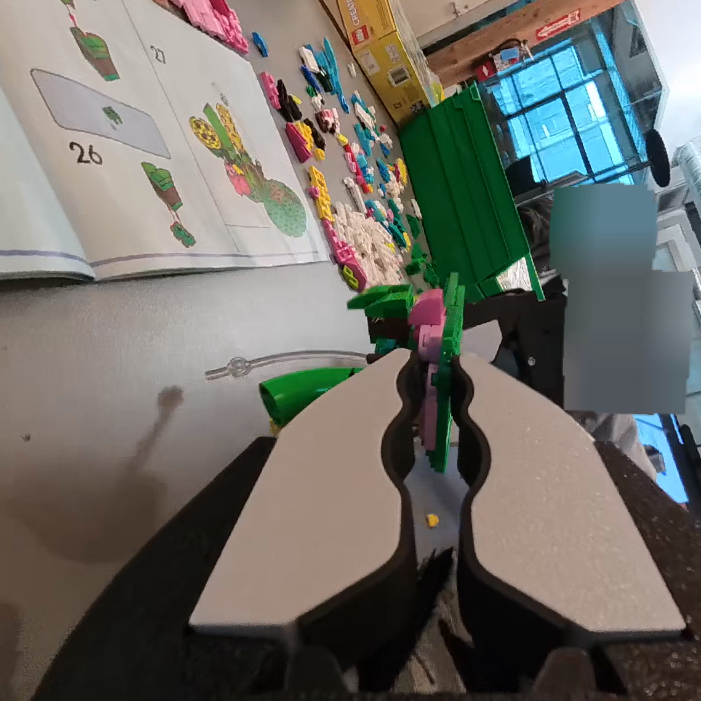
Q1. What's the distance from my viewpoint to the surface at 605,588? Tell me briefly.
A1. Looks like 2.4 inches.

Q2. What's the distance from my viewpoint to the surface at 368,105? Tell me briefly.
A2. Looks like 25.3 inches.

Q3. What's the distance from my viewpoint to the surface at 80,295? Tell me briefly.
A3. Looks like 6.4 inches.

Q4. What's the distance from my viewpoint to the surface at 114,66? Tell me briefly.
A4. Looks like 8.3 inches.

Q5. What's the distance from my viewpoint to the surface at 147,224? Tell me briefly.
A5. Looks like 7.5 inches.

